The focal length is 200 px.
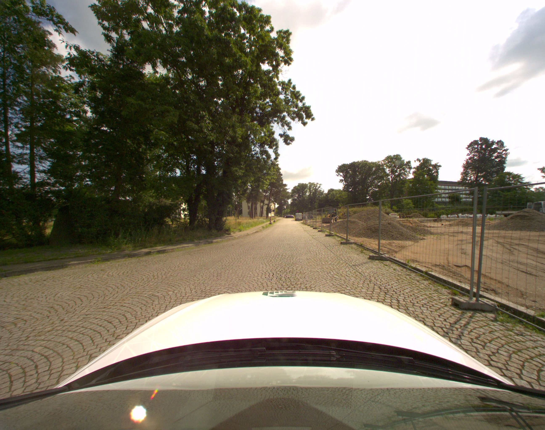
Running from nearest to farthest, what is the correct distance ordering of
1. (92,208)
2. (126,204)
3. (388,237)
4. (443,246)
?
(443,246)
(92,208)
(126,204)
(388,237)

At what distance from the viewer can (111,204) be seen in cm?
1236

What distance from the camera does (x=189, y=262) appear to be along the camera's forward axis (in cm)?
670

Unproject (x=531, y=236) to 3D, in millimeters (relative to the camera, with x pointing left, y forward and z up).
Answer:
(-17685, 14159, -1527)

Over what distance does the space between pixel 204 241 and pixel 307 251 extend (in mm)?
7087

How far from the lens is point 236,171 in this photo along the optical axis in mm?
13895

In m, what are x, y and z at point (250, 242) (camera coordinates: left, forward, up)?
(1.46, 11.45, -1.61)

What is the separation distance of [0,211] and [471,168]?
280ft

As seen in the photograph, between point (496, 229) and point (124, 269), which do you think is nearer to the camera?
point (124, 269)

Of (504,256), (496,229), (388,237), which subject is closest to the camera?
(504,256)

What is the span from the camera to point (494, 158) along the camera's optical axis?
185ft

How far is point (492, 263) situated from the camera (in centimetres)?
714

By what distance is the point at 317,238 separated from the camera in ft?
41.1

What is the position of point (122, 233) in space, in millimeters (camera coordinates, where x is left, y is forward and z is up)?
(9504, 12563, -1194)

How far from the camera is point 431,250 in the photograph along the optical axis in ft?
32.1

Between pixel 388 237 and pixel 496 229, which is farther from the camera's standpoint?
pixel 496 229

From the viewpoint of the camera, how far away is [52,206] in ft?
39.2

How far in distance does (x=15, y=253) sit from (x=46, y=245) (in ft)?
12.5

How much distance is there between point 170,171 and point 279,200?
161 feet

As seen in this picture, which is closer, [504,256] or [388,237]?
[504,256]

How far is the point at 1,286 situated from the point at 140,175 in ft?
32.3

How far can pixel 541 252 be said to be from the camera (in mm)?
8998

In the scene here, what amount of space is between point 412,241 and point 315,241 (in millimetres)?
6481
